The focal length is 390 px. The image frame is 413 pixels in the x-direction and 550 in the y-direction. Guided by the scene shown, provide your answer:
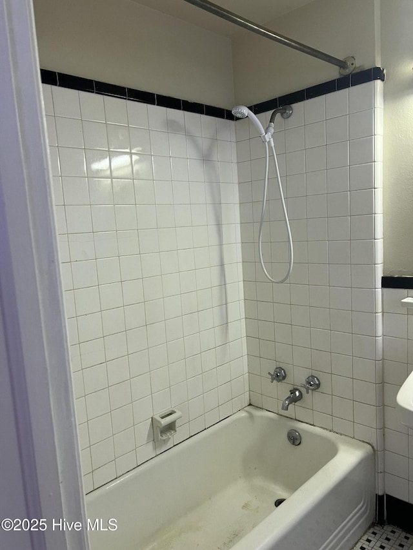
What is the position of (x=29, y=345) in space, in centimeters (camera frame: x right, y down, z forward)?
(-21, 8, 46)

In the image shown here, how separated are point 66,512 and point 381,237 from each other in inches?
65.5

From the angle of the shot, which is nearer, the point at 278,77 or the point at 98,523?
the point at 98,523

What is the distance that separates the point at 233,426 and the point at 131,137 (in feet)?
5.33

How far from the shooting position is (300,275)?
2.04 meters

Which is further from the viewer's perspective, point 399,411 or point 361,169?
point 361,169

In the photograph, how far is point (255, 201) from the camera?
7.14 feet

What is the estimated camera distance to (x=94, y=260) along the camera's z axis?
1649 mm

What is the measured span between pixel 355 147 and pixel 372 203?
26 centimetres

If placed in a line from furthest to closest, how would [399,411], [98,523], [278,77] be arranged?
[278,77], [98,523], [399,411]

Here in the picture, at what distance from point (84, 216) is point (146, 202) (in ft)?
1.02

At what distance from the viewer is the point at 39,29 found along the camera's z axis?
147 centimetres

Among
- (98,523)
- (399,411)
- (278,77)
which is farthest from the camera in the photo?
(278,77)

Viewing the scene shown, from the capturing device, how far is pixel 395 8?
1646 mm

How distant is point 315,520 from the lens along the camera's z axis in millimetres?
1548

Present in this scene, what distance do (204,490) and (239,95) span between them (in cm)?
216

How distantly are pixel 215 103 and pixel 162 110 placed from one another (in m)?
0.40

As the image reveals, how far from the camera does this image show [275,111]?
6.31 feet

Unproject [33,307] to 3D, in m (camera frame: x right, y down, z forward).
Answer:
(-0.21, 0.04, 0.47)

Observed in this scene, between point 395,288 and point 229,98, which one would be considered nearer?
point 395,288

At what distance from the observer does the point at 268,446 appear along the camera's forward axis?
2.19m

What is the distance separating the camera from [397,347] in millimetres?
1778

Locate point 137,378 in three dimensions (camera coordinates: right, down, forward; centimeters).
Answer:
(-32, 49, 182)
